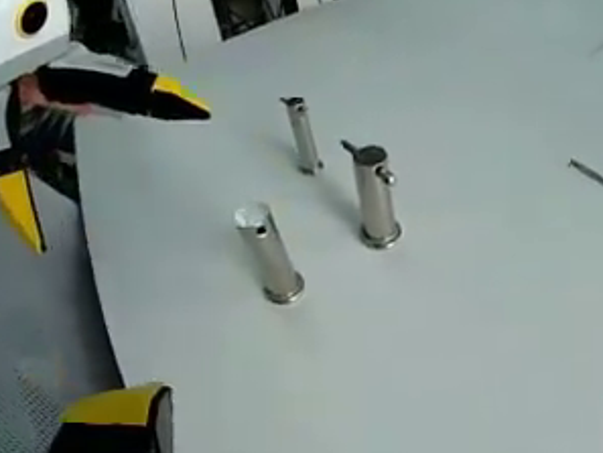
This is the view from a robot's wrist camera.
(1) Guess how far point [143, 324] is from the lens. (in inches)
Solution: Close to 10.6 in.
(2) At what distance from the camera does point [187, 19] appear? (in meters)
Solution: 1.843 m from the camera.
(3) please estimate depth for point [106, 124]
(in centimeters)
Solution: Point [106, 124] sits about 51.4 cm away.
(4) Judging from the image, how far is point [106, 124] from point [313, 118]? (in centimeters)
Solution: About 29.6 cm, straight-line.
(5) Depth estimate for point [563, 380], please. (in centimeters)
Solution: Around 17.4 cm.
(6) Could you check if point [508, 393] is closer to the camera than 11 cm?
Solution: Nope.
